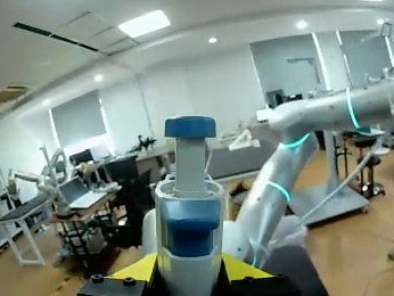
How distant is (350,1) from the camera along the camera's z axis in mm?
2935

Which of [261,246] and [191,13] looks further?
[191,13]

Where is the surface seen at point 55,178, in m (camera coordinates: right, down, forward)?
(-1.859, 0.372, 2.775)

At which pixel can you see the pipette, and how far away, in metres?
[187,233], 0.078 metres

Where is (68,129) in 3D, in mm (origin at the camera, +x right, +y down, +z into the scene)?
(-3293, -531, 5626)

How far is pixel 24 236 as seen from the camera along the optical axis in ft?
11.907

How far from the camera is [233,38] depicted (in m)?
4.409

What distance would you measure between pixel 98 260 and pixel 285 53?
541.1 centimetres

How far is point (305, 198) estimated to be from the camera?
8.225 ft

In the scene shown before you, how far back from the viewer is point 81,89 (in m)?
4.878

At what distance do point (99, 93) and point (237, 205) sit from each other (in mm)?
4489

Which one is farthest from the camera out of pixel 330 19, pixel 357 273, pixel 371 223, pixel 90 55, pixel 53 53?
pixel 330 19

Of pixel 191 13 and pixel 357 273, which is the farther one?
pixel 191 13

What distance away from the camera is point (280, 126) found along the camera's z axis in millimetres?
614

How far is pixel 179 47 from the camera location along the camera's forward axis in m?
4.244

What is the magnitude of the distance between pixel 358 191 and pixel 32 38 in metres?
4.036

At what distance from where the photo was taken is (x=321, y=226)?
2033 mm

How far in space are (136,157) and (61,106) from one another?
316.4 cm
